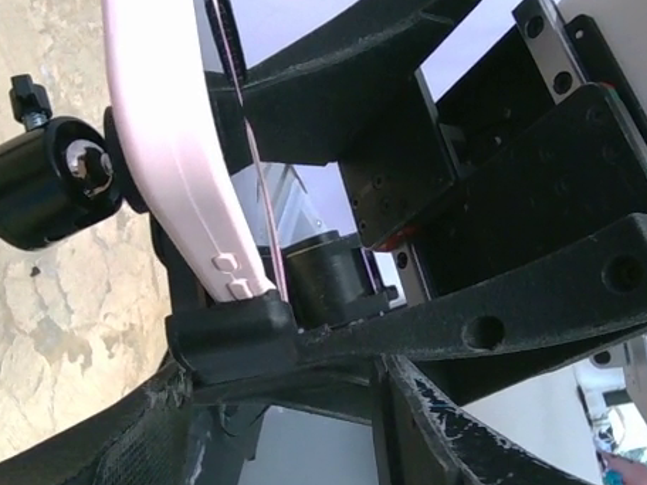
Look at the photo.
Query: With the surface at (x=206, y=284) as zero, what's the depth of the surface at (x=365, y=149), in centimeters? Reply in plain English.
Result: Estimated 10.8 centimeters.
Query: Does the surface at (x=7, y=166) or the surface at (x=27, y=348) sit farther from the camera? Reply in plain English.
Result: The surface at (x=27, y=348) is more distant.
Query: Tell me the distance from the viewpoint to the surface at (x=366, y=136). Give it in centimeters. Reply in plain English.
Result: About 21.9 centimeters from the camera.
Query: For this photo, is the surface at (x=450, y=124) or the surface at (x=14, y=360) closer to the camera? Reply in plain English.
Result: I'd say the surface at (x=450, y=124).
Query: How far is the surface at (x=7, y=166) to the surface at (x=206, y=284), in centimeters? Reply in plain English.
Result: 7.8 centimeters
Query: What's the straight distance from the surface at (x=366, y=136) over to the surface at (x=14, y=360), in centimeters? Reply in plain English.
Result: Somewhere around 25.3 centimeters.
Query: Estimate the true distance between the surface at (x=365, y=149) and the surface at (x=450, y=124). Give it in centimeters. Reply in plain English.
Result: About 3.2 centimeters, straight-line.
